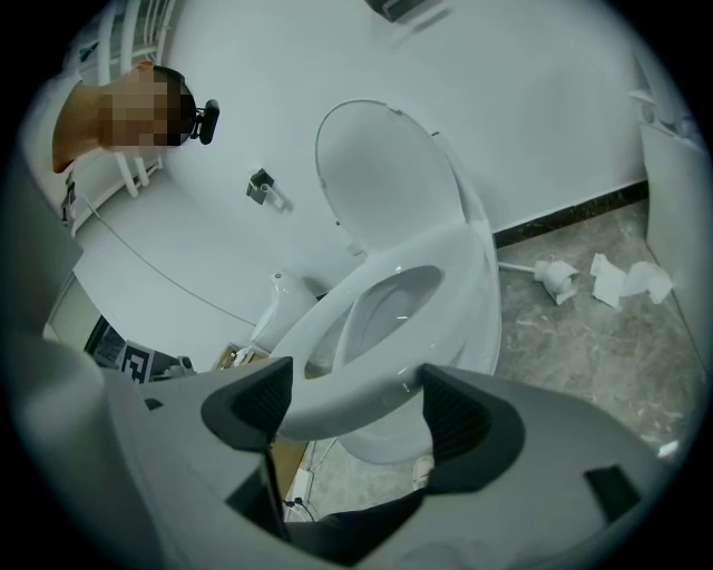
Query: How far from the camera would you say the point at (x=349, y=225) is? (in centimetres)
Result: It's 51.2 cm away.
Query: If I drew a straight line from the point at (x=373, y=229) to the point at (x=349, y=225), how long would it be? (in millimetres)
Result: About 85 mm.
